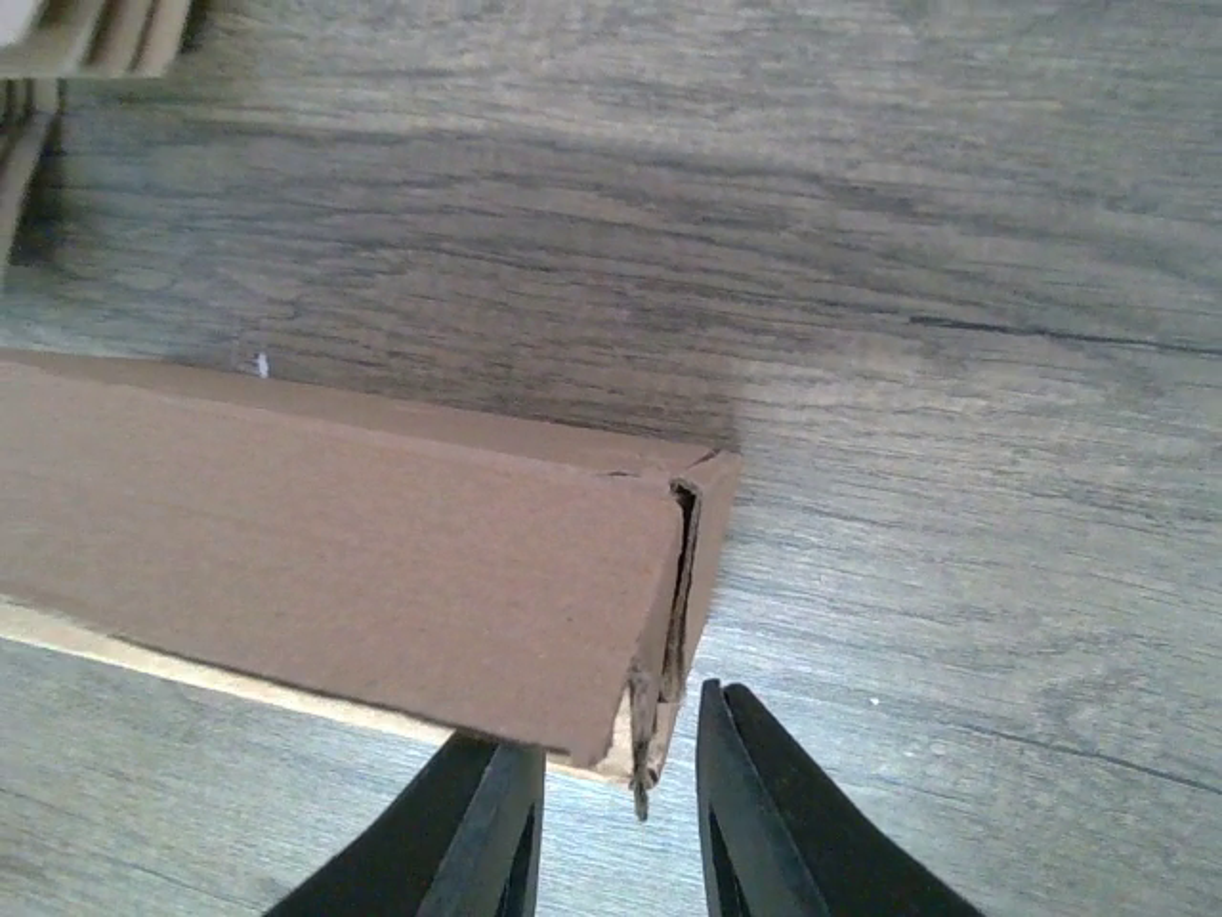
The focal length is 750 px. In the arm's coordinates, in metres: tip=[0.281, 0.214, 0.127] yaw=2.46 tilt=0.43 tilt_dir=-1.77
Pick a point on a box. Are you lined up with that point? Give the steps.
Box: pixel (485, 574)
Where the gripper would land: (705, 561)
Gap right in the image ~ -0.016 m
Gap up in the image ~ 0.021 m
Image right, in the arm's axes = (cos(yaw), sin(yaw)) = (cos(2.46), sin(2.46)) = (-0.777, 0.630)
Image up, in the arm's axes = (-sin(yaw), cos(yaw)) = (-0.630, -0.777)
Move = gap right * image right + gap up * image up = -0.016 * (-0.777, 0.630) + 0.021 * (-0.630, -0.777) = (-0.001, -0.026) m
Target = tip + move = (0.281, 0.214) + (-0.001, -0.026) = (0.280, 0.188) m
Distance to move = sqrt((-0.001)**2 + (-0.026)**2) = 0.026 m
Lined up (within 0.02 m)? 0.026 >= 0.02, so no
